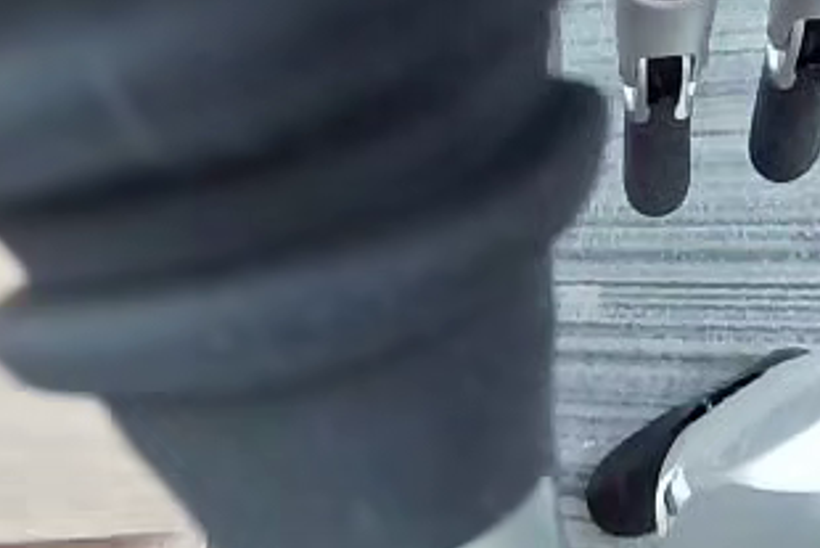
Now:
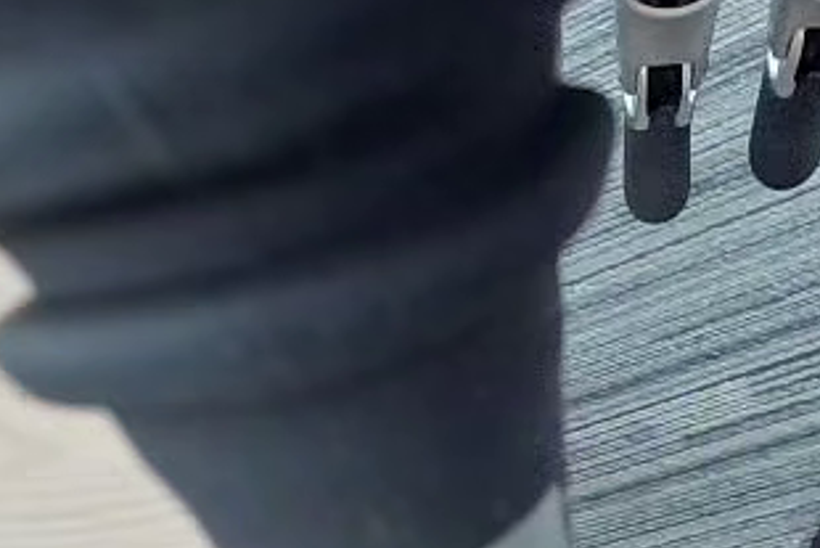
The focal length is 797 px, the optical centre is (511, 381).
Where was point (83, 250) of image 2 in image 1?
on the gripper
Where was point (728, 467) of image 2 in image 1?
hidden
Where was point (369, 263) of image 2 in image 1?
on the gripper
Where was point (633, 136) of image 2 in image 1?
on the gripper
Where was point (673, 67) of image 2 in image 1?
on the gripper
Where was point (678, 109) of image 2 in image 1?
on the gripper
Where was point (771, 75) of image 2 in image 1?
on the gripper
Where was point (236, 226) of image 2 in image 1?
on the gripper
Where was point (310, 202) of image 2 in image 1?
on the gripper
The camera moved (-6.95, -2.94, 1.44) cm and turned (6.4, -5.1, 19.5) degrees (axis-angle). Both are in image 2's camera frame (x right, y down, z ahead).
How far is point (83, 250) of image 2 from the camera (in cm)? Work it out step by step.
Match in image 1: it moves with the camera, so can't triangulate
Estimated depth ≈ 5.2 cm
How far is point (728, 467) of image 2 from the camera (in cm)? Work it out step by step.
Match in image 1: hidden, so can't triangulate
Estimated depth ≈ 57.5 cm
